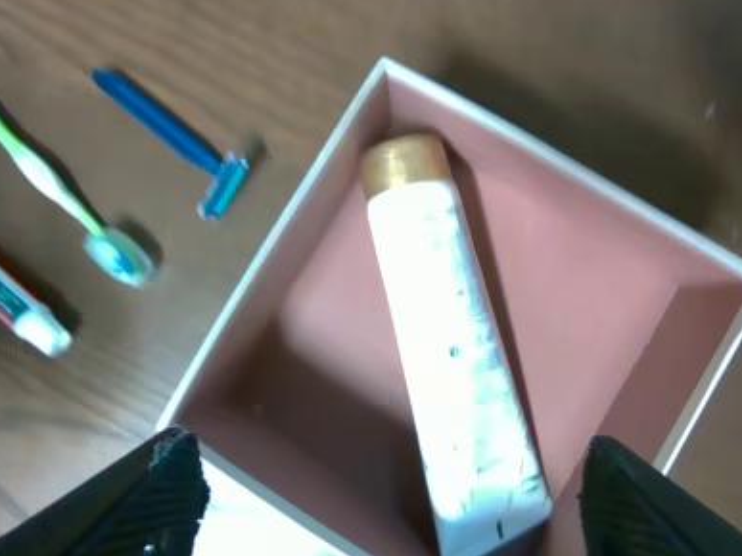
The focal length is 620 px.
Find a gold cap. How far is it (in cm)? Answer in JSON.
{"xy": [403, 162], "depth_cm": 31.7}
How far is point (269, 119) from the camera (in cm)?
36.8
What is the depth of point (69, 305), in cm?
36.5
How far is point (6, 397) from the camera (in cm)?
36.2
